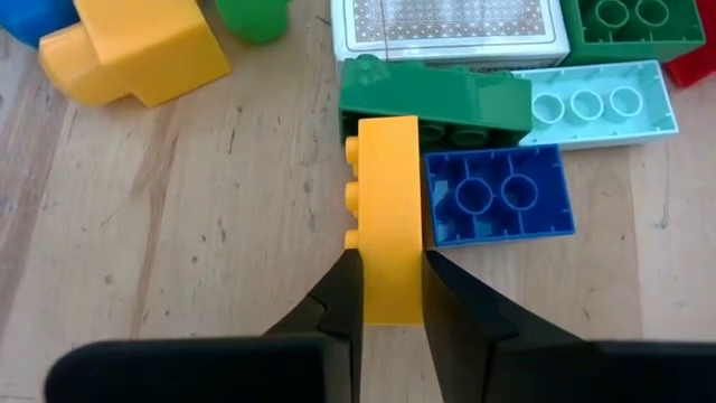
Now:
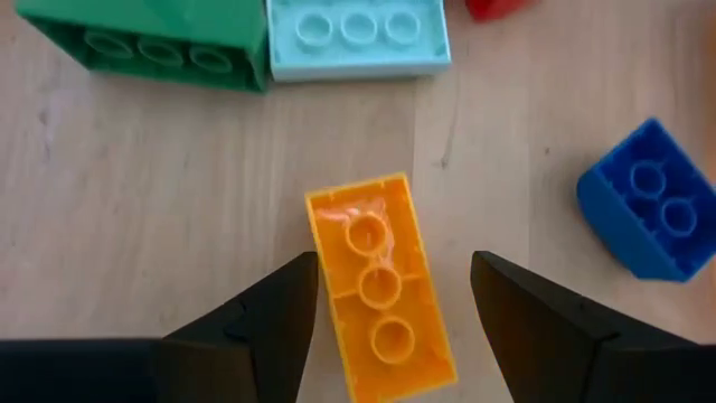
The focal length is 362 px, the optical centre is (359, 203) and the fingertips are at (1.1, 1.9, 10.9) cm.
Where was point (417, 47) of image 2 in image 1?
[638, 119]
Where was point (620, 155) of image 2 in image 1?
out of view
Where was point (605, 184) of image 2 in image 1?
out of view
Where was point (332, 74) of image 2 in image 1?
[565, 148]
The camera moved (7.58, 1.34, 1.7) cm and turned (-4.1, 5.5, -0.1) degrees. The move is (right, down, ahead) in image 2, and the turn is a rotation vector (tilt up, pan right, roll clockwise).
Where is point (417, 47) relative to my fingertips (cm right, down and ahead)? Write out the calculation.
Match in image 1: (638, 119)
Lens distortion: small
Without the rotation = (638, 119) rotated by (4.1, -5.5, 0.1) degrees = (591, 98)
Parallax in x = 591 − 417 = 174 px
Pixels from centre = 591 − 359 = 232 px
Depth = (focal length × move right − pixels from centre × move ahead) ÷ parallax = (362 × 7.58 − 232 × 1.7) ÷ 174 = (2743.96 − 394.4) ÷ 174 = 2349.56 ÷ 174 = 13.5 cm
Right of the camera = (x − centre x) × depth ÷ focal length = (417 − 359) × 13.5 ÷ 362 = 2.2 cm
Down from the camera = (y − centre y) × depth ÷ focal length = (47 − 203) × 13.5 ÷ 362 = -5.8 cm
From the fingertips = (right, down, depth) − fingertips = (2.2, -5.8, 13.5) − (1.1, 1.9, 10.9) = (1.1, -7.7, 2.6) cm
Between the fingers? no
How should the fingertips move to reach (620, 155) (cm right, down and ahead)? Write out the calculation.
Match in image 1: out of view, so can't triangulate
Depth by eye ≈ 12.3 cm
Right of the camera = (x − centre x) × depth ÷ focal length = (620 − 359) × 12.3 ÷ 362 = 8.9 cm
Down from the camera = (y − centre y) × depth ÷ focal length = (155 − 203) × 12.3 ÷ 362 = -1.6 cm
From the fingertips = (right, down, depth) − fingertips = (8.9, -1.6, 12.3) − (1.1, 1.9, 10.9) = (7.8, -3.5, 1.4) cm
Between the fingers? no
